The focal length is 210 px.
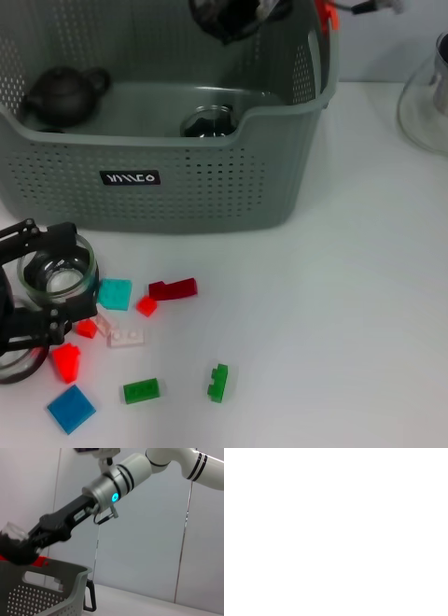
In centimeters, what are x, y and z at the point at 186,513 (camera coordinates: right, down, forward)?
(32.5, -8.4, 90.9)

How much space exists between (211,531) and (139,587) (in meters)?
0.386

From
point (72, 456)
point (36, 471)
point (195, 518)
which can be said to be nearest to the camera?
point (36, 471)

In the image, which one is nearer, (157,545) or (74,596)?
(74,596)

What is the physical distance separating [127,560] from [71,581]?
1.906 ft

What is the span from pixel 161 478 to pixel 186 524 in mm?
232

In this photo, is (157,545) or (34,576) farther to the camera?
(157,545)

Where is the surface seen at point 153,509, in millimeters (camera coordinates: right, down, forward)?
(196, -108, 957)

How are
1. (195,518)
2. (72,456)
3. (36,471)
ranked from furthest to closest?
1. (195,518)
2. (72,456)
3. (36,471)

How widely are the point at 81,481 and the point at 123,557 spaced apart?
397 mm

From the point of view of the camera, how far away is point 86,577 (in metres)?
0.376

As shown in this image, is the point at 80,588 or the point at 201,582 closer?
the point at 80,588

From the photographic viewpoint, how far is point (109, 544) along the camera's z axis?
1.018 m

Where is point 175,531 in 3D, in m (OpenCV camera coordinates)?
(0.284, -0.010, 0.923)

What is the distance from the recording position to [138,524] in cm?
97.6

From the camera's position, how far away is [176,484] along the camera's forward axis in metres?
0.928

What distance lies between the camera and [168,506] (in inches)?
36.87

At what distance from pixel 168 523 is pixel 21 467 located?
0.630 meters

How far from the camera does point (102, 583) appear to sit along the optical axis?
1025 millimetres

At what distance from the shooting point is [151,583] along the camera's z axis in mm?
948

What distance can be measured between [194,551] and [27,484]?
0.690 metres

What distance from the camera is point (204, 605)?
0.870 metres

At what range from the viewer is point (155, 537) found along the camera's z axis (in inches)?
37.42
